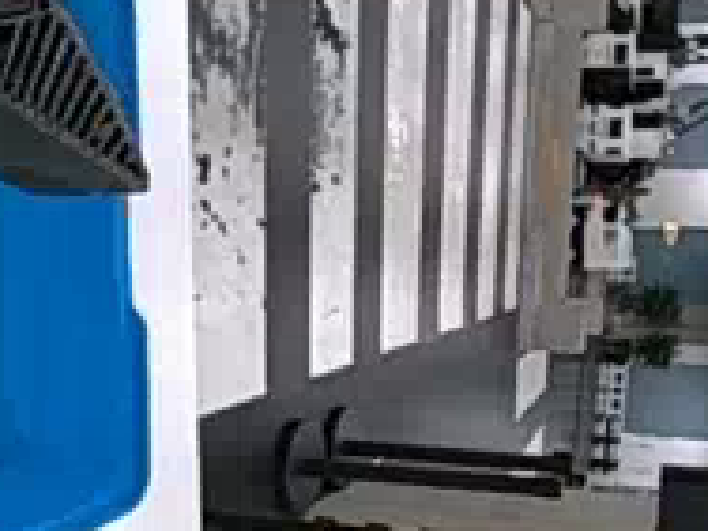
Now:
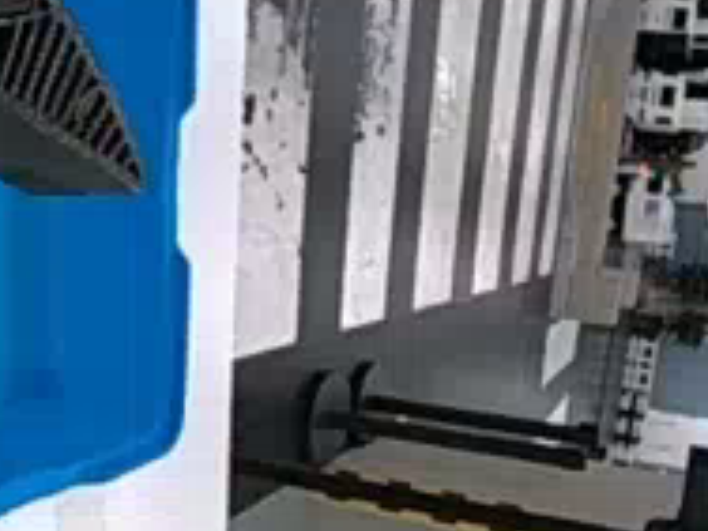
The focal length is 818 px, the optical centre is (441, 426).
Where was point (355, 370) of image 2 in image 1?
[328, 416]
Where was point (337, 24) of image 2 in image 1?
[284, 81]
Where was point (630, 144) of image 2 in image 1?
[584, 177]
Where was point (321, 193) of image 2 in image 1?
[282, 245]
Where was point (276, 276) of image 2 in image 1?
[241, 330]
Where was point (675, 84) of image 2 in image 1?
[622, 116]
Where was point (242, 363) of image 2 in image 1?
[210, 419]
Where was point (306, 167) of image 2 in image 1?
[265, 220]
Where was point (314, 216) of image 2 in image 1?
[276, 268]
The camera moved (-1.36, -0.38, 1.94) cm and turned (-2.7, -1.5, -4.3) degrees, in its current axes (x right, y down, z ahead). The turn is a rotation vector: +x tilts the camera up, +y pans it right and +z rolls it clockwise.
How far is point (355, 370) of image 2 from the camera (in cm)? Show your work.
Match in image 1: (328, 416)
Lens distortion: small
With the camera's turn undone = (328, 416) rotated by (2.7, 1.5, 4.3) degrees = (352, 370)
Disparity in x = 352 - 355 = -3 px, too small to triangulate
Estimated depth: about 297.8 cm
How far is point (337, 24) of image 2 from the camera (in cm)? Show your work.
Match in image 1: (284, 81)
Lens distortion: small
With the camera's turn undone = (284, 81) rotated by (2.7, 1.5, 4.3) degrees = (331, 26)
Disparity in x = 331 - 337 = -6 px, too small to triangulate
Estimated depth: about 234.6 cm
